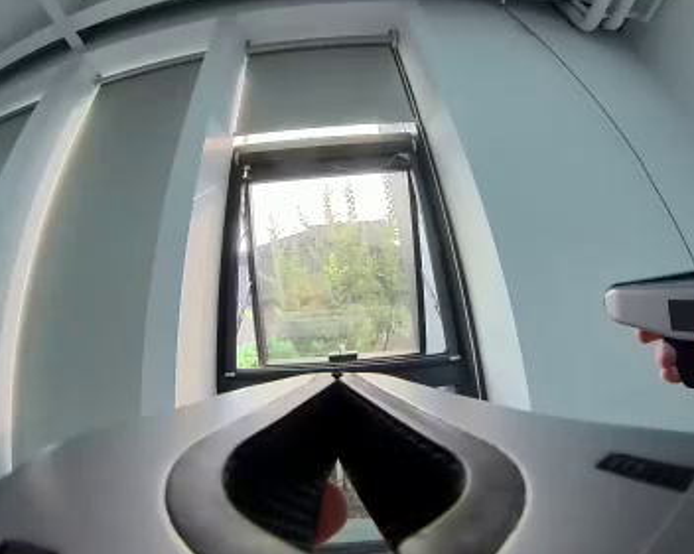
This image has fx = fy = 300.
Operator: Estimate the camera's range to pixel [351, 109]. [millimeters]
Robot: 1074
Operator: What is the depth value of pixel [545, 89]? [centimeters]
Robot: 87.0
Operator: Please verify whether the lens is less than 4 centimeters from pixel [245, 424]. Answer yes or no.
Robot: No.
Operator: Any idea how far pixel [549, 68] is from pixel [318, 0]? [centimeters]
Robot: 109.0
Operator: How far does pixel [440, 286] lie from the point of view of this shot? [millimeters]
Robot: 928
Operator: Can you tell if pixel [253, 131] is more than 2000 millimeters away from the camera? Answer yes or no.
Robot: No.
